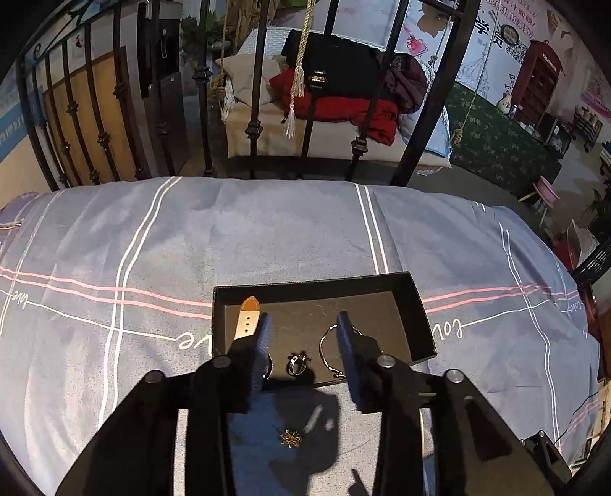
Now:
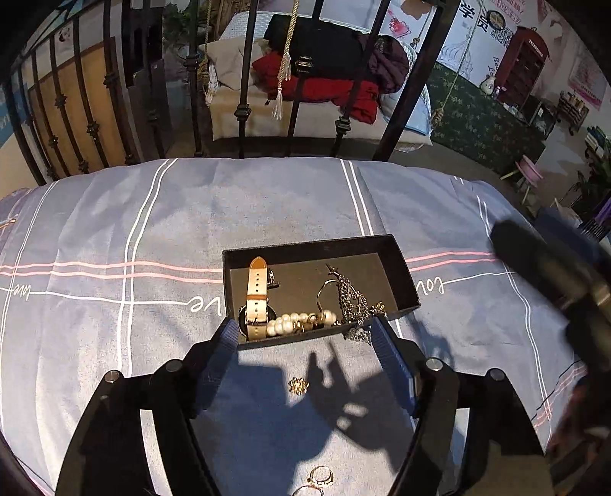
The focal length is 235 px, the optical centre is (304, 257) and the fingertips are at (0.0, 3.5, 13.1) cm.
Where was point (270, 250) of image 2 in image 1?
[267, 289]
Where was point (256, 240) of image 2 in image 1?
[255, 274]
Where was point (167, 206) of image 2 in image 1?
[165, 229]
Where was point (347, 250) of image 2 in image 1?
[357, 288]
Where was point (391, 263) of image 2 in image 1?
[406, 304]
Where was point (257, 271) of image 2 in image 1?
[249, 313]
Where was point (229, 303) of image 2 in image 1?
[219, 344]
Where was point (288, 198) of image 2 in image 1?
[296, 227]
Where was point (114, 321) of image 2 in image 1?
[102, 346]
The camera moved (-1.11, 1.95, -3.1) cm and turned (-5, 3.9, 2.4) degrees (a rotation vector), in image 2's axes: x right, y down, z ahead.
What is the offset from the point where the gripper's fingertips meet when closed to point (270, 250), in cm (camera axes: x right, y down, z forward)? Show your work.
In image 1: (267, 289)
Lens distortion: small
With the camera's turn undone = (267, 289) rotated by (5, -3.9, -2.4) degrees = (252, 270)
Parallax in y = 270 - 250 = 20 px
Pixels from centre = 270 - 257 = 13 px
Depth = (focal length * move down - pixels from centre * move ahead) / parallax = (235 * 1.95 - 13 * (-3.1)) / 20 = (458.25 - (-40.3)) / 20 = 498.55 / 20 = 24.9 cm
Right of the camera = (x - centre x) * depth / focal length = (270 - 304) * 24.9 / 235 = -3.6 cm
Down from the camera = (y - centre y) * depth / focal length = (250 - 257) * 24.9 / 235 = -0.7 cm
From the fingertips = (right, down, depth) - fingertips = (-3.6, -0.7, 24.9) - (0.0, 3.5, 13.1) = (-3.6, -4.2, 11.8) cm
Would the fingertips close on that exact spot? no
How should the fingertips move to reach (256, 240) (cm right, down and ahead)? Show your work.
In image 1: (255, 274)
Lens distortion: small
With the camera's turn undone = (255, 274) rotated by (5, -3.9, -2.4) degrees = (239, 256)
Parallax in x = 239 - 256 = -17 px
Pixels from centre = 239 - 304 = -65 px
Depth = (focal length * move right - pixels from centre * move ahead) / parallax = (235 * (-1.11) - (-65) * (-3.1)) / (-17) = (-260.85 - 201.5) / (-17) = -462.35 / (-17) = 27.2 cm
Right of the camera: about -5.7 cm
Down from the camera: about -1.9 cm
From the fingertips = (right, down, depth) - fingertips = (-5.7, -1.9, 27.2) - (0.0, 3.5, 13.1) = (-5.7, -5.4, 14.1) cm
Would the fingertips close on that exact spot? no
